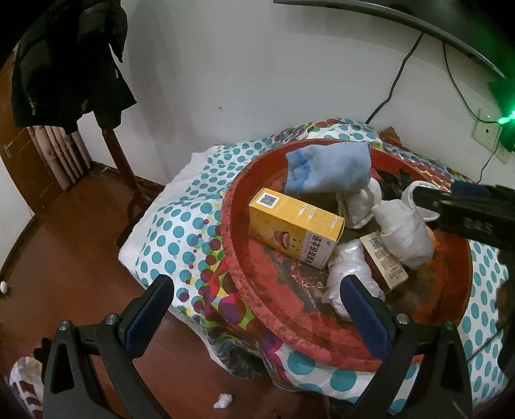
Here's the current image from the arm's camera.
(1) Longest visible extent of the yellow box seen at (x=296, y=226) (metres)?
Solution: That's around 0.085 m.
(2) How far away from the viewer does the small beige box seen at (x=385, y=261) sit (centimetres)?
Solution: Somewhere near 15.7 cm.
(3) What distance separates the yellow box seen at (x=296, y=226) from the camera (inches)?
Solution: 6.5 in.
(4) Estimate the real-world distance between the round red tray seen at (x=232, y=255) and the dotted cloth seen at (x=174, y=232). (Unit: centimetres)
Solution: approx 24.7 cm
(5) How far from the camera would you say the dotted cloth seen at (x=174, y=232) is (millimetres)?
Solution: It's 366 mm away.
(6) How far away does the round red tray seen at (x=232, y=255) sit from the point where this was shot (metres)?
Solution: It's 0.162 m away.
